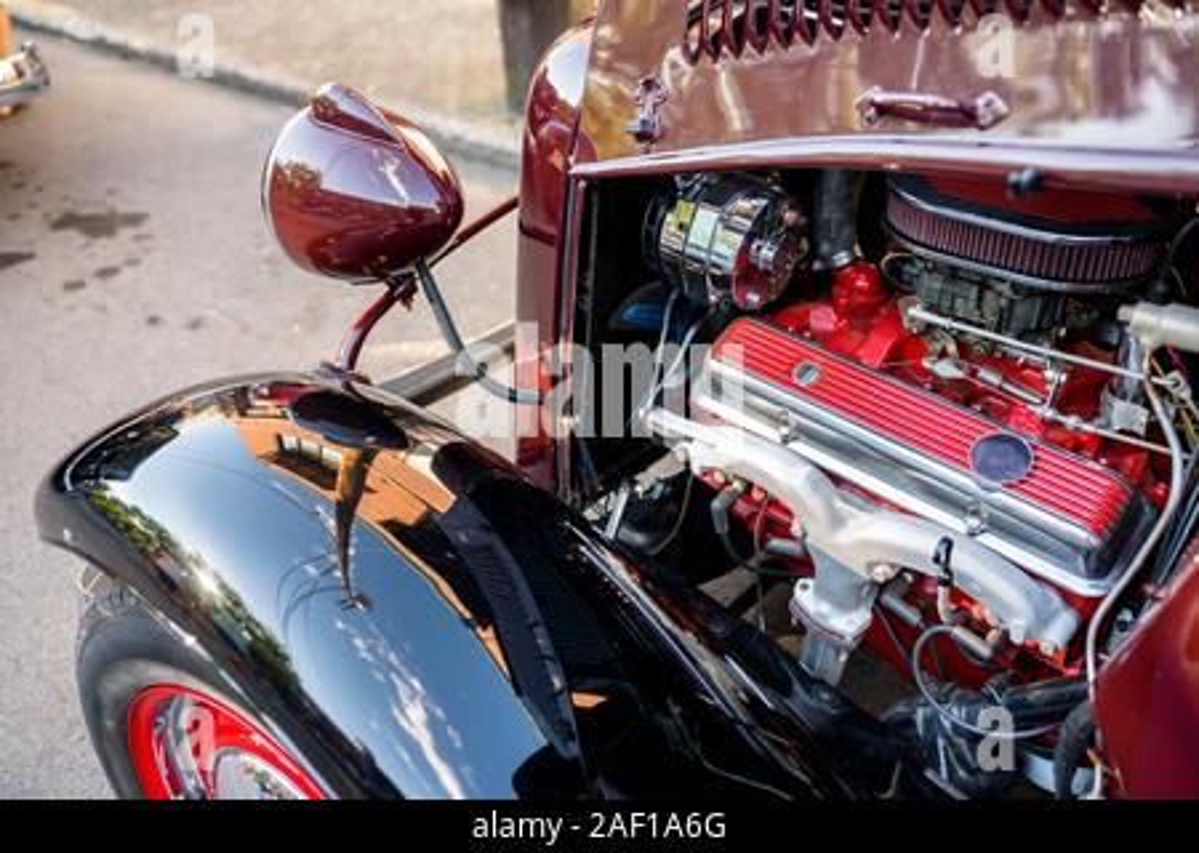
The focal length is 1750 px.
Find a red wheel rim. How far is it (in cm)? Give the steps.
Pixel: (206, 750)
Edges: (129, 721), (323, 795)
Apparent size = √((323 − 129)² + (795 − 721)²) = 208 px
Real size ≈ 20.2 cm
Distance from the camera = focal length × real size ÷ apparent size = 1750 × 20.2 ÷ 208 = 170.0 cm
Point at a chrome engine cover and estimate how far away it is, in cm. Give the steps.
Pixel: (923, 454)
Edges: (710, 358), (1131, 550)
Apparent size = √((1131 − 710)² + (550 − 358)²) = 463 px
Real size ≈ 44.7 cm
Distance from the camera = focal length × real size ÷ apparent size = 1750 × 44.7 ÷ 463 = 169.0 cm
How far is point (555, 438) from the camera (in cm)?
200.8
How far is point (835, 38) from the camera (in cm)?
155.4
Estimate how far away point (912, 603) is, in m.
1.792
